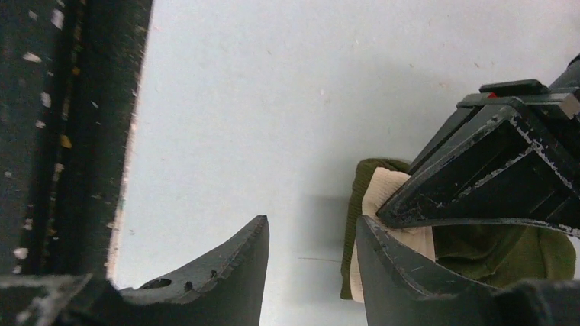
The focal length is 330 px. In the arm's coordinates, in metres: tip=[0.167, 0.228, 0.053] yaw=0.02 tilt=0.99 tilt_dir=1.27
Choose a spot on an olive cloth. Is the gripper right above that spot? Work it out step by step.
Olive cloth: at (500, 255)
Going straight down, the gripper lands at: (280, 216)
Error right in the image ≈ 0.162 m
Error up in the image ≈ -0.032 m
Image right, in the arm's axes = (cos(yaw), sin(yaw)) = (cos(0.02), sin(0.02)) = (1.000, 0.020)
Image up, in the arm's axes = (-sin(yaw), cos(yaw)) = (-0.020, 1.000)
Move = error right × image right + error up × image up = 0.162 × (1.000, 0.020) + (-0.032) × (-0.020, 1.000) = (0.163, -0.029) m
New position = tip + move = (0.167, 0.228) + (0.163, -0.029) = (0.330, 0.199) m
Length of the move = √(0.163² + (-0.029)²) = 0.166 m
Lined up (within 0.02 m)? 0.166 ≥ 0.02, so no
